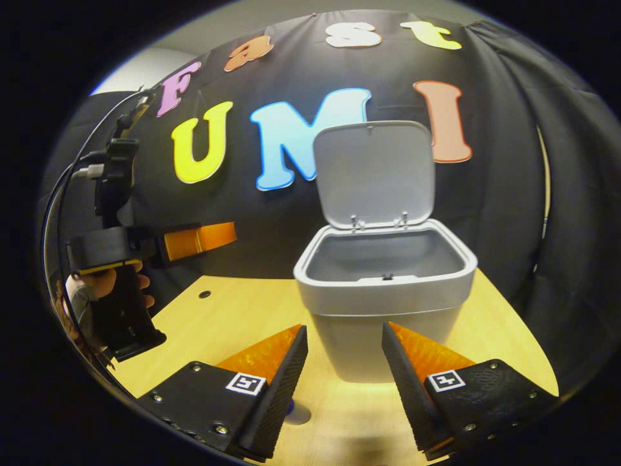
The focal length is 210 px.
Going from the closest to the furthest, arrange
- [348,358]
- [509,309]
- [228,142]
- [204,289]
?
[348,358] → [509,309] → [228,142] → [204,289]

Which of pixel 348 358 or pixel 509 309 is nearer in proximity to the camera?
pixel 348 358

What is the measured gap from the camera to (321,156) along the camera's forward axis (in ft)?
0.971

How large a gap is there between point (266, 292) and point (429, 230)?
1.656 ft

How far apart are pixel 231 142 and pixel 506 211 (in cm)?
88.7

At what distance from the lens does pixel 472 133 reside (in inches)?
15.12

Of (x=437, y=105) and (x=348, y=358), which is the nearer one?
(x=348, y=358)

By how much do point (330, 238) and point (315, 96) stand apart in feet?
1.522

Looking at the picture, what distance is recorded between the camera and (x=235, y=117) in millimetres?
538

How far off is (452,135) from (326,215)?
445 millimetres

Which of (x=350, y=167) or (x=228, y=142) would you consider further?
(x=228, y=142)

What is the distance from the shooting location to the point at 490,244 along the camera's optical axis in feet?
1.517

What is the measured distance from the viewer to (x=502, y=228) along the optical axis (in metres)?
0.427

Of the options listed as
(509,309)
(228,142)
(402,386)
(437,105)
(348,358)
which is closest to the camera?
(402,386)

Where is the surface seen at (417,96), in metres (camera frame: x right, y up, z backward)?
(0.269, 0.433, -0.388)

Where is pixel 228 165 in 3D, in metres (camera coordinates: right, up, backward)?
(-0.265, 0.239, -0.587)

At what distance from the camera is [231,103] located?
529 millimetres

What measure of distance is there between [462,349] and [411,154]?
0.420 meters

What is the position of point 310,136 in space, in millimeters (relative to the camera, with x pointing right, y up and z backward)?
(-8, 286, -493)

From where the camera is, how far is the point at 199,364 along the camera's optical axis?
7.0 cm

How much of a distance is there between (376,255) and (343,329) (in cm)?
17.9

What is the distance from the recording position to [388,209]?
310 millimetres

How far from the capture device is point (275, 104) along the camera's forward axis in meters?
0.495
